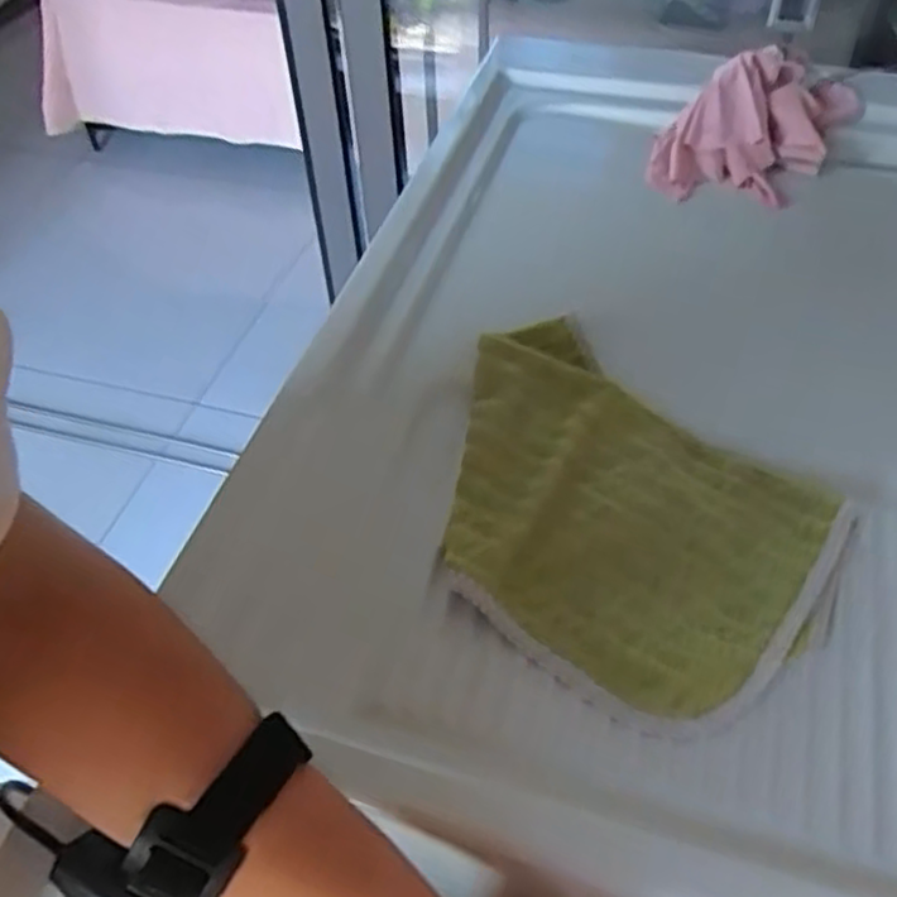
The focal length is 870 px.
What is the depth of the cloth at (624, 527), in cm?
49.0
